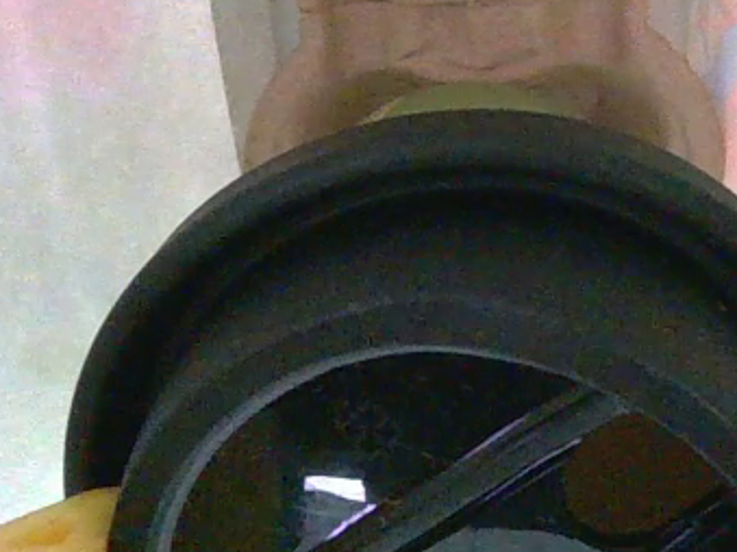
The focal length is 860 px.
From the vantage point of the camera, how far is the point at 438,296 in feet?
0.24

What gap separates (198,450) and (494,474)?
0.090 ft

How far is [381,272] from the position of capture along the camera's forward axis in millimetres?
78

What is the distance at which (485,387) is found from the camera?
0.262ft

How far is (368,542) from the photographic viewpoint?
86 mm

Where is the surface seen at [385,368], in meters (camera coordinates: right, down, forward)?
(0.002, 0.009, 0.080)

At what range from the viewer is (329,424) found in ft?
0.27

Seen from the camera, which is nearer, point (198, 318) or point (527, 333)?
point (527, 333)

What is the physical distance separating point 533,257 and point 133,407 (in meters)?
0.05

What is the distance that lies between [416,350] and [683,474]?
0.03m

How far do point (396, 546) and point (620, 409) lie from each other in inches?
1.05

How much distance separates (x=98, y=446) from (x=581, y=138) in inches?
2.47

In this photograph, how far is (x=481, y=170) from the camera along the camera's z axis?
86 millimetres

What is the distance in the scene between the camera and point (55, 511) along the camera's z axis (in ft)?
0.30

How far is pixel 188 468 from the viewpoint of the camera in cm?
8.1

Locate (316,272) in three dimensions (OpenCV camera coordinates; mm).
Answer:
(-5, 0, 82)

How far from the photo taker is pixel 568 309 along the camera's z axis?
73 millimetres

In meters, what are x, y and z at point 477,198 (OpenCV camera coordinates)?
(0.011, -0.008, 0.087)
